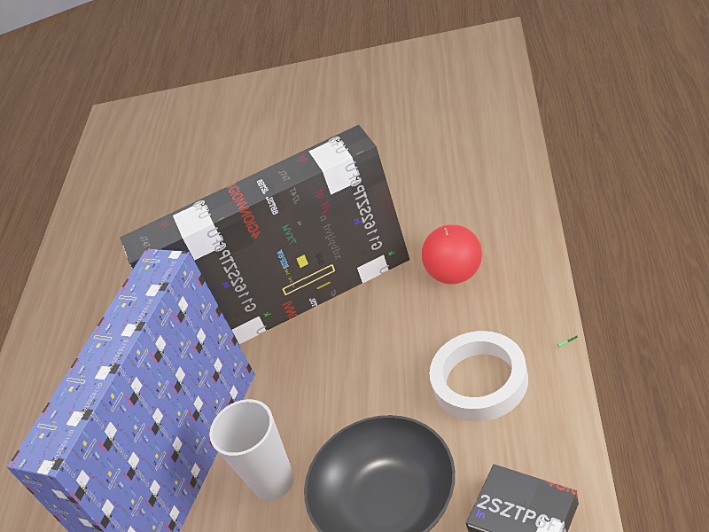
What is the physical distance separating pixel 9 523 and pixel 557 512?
612 millimetres

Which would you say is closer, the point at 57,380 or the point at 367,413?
the point at 367,413

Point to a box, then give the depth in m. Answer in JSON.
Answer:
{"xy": [287, 233], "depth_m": 1.060}

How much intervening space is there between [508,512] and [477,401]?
0.442 ft

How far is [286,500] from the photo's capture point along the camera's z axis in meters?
0.963

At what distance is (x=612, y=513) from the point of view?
2.834 feet

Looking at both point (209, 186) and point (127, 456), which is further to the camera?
point (209, 186)

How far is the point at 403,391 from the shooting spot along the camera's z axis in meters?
1.024

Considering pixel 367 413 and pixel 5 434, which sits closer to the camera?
pixel 367 413

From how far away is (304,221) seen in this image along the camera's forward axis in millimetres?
1059

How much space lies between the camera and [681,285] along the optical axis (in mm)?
2128

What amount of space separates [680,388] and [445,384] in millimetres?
1131

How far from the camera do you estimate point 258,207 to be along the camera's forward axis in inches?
40.19

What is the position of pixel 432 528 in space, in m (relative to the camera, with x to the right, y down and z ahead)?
(0.073, 0.248, 0.861)

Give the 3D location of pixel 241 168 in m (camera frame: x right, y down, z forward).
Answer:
(-0.172, -0.148, 1.390)

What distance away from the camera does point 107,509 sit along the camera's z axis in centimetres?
85.4

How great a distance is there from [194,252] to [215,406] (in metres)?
0.174

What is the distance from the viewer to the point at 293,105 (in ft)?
4.832
